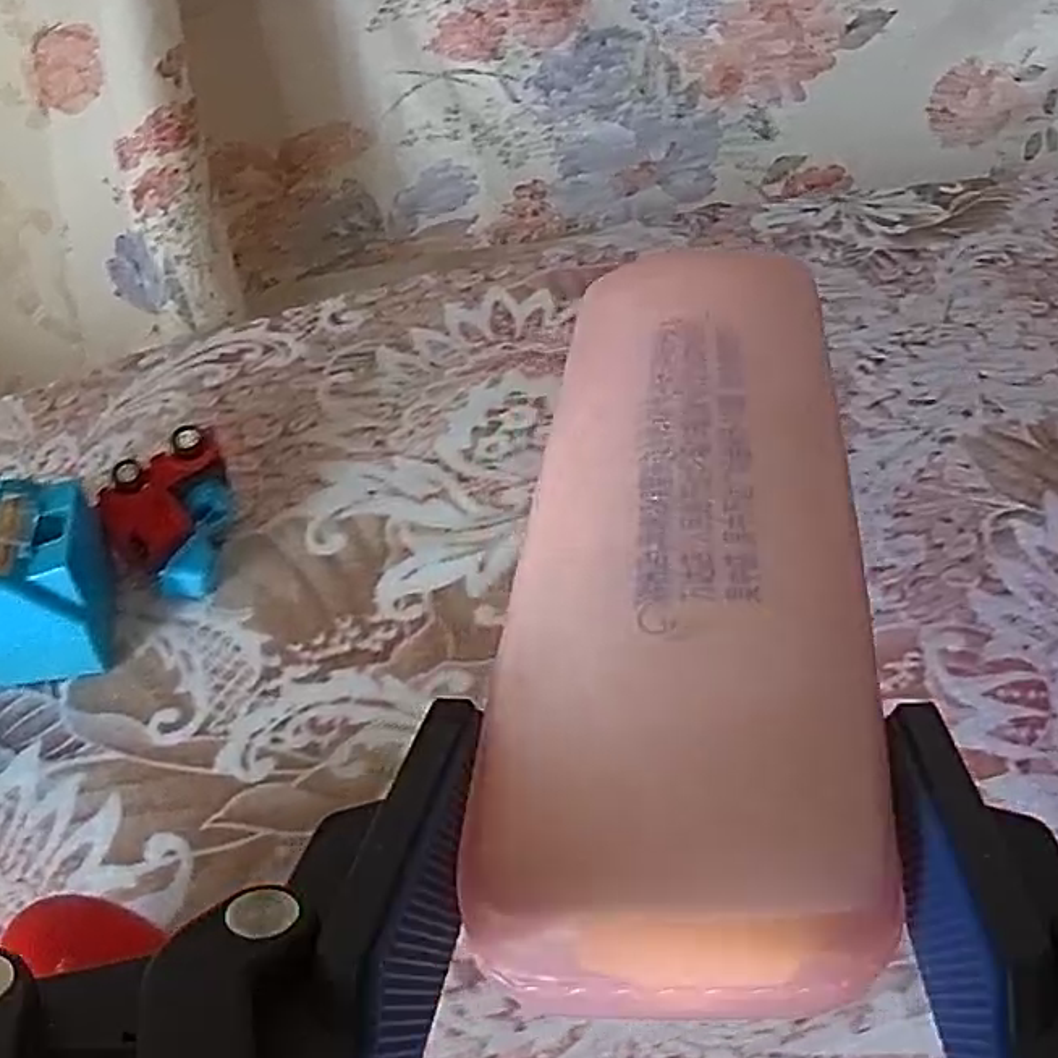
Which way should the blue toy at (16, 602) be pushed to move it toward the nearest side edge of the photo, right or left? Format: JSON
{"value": "left"}
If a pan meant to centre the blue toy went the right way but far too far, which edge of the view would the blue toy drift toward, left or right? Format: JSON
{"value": "right"}
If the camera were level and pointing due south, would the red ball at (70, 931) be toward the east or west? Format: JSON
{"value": "east"}
